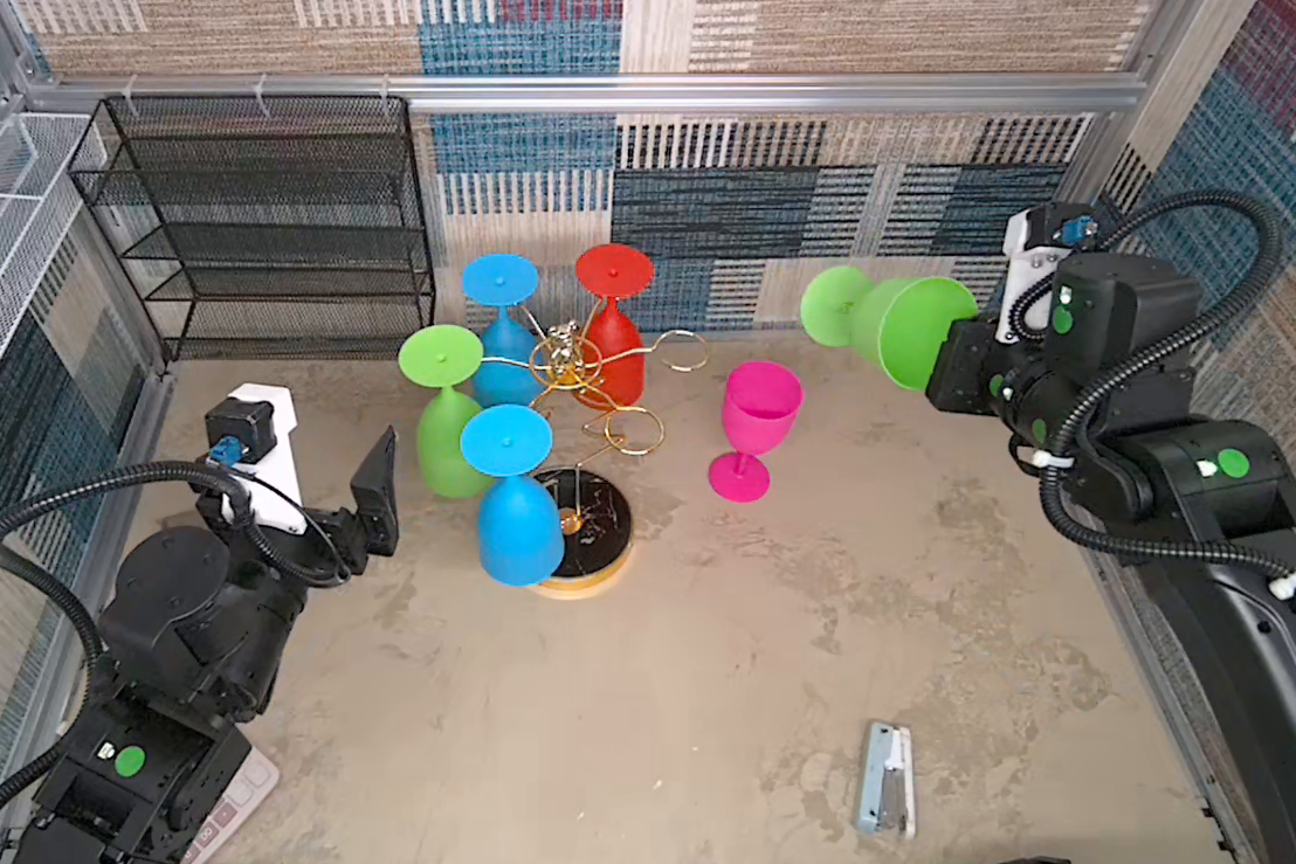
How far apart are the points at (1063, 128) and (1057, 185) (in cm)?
7.9
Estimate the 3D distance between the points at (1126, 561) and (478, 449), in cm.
44.7
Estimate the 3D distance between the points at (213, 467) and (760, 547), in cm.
69.2
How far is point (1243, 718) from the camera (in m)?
0.43
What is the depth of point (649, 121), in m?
1.02
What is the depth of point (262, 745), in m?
0.88
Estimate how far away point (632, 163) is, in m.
1.07
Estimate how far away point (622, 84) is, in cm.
98.9
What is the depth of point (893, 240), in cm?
115.9
